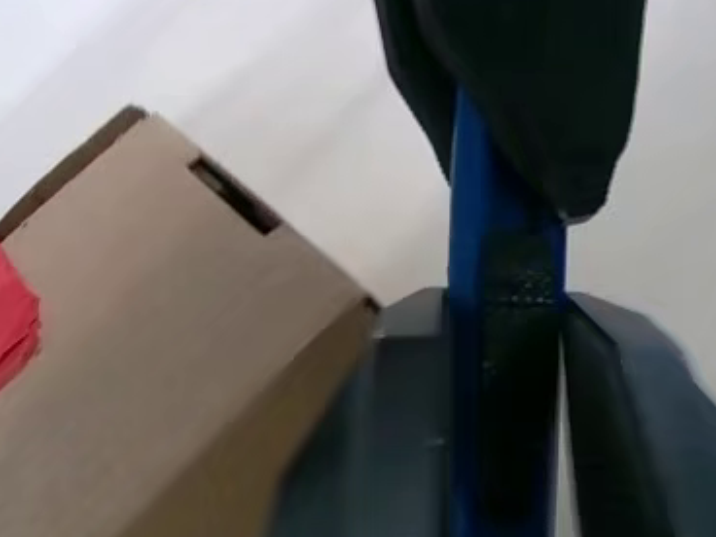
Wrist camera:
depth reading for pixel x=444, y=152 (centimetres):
11.5
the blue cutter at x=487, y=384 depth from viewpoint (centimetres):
9.3
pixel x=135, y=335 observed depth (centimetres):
11.7
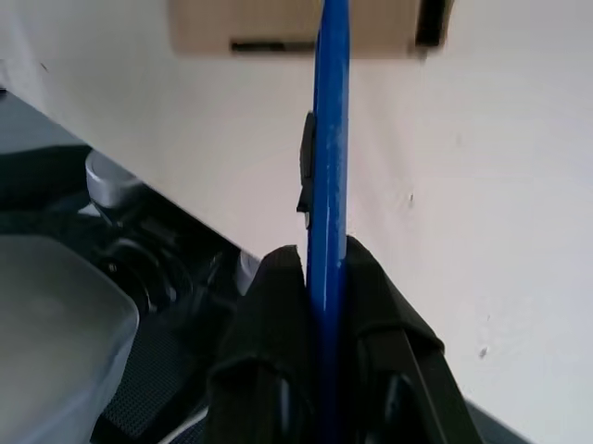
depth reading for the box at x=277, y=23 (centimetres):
12.2
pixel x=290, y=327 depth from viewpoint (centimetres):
6.1
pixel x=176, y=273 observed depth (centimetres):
35.2
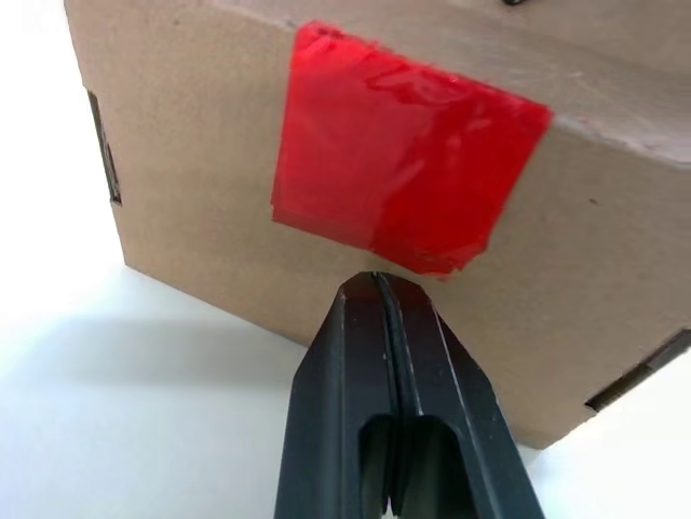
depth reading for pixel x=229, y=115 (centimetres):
8.1
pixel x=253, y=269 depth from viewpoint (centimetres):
10.7
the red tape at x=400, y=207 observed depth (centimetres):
7.8
